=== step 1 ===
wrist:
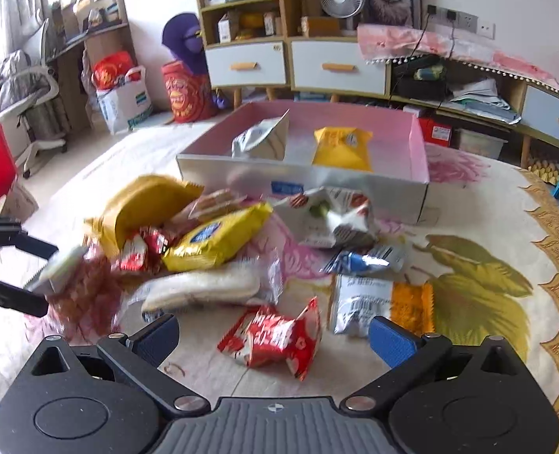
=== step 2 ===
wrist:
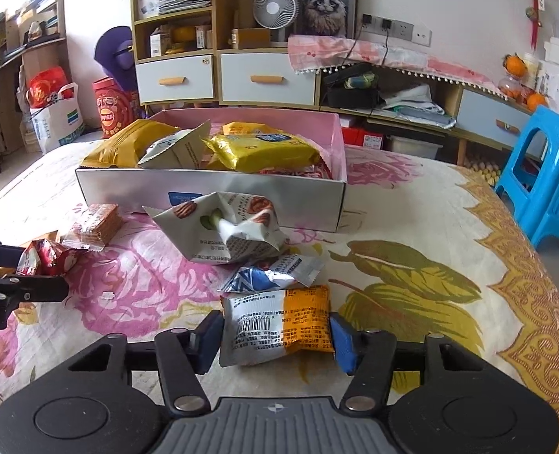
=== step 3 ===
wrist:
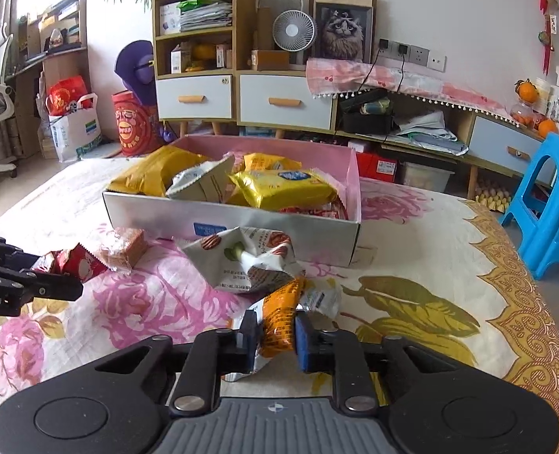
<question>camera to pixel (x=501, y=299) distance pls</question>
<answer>about 21.2 cm</answer>
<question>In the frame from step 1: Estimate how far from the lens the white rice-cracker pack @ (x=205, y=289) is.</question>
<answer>about 18.5 cm</answer>
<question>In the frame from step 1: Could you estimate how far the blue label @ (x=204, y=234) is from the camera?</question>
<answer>about 22.2 cm</answer>
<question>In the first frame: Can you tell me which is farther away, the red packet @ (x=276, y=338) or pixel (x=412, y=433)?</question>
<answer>the red packet @ (x=276, y=338)</answer>
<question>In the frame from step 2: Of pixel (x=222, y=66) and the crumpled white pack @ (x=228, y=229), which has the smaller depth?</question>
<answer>the crumpled white pack @ (x=228, y=229)</answer>
